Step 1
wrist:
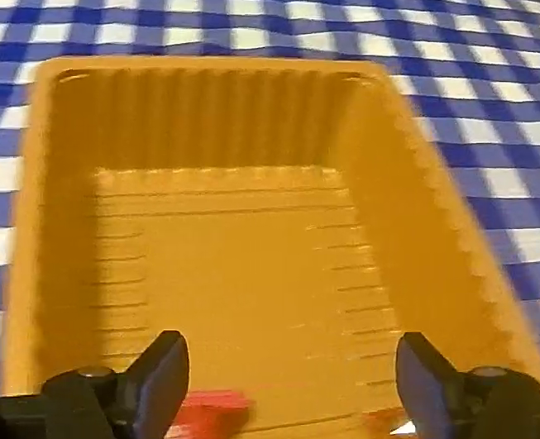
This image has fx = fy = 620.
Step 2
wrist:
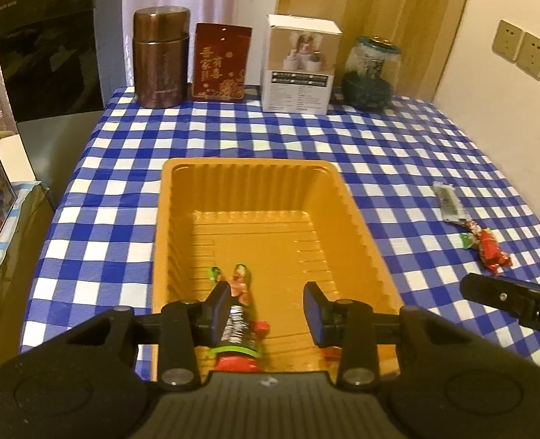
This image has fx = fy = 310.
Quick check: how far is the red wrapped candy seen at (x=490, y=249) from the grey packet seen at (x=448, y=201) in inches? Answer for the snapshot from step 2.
Approximately 4.6 inches
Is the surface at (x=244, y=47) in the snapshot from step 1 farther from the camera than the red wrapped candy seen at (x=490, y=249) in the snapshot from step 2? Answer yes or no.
Yes
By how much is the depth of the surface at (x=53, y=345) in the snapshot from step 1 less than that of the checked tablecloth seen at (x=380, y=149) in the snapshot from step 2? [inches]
12.4 inches
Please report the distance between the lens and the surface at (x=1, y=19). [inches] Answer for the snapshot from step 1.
Approximately 18.3 inches
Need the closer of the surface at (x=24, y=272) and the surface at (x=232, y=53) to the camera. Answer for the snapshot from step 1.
The surface at (x=24, y=272)
